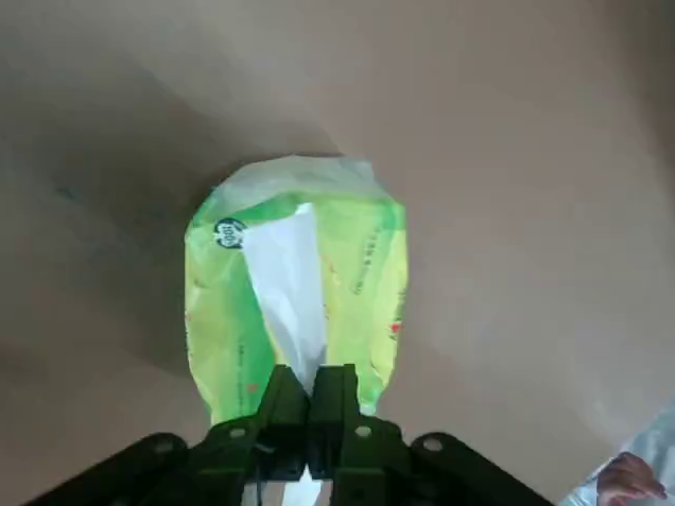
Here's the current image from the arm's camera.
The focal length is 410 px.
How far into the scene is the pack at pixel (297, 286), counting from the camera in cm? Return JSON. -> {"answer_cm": 14.7}
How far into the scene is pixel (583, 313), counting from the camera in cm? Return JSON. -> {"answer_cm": 33.0}
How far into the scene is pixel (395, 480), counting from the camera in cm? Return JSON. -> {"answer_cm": 9.0}
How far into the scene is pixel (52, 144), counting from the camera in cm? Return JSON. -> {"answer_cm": 17.6}
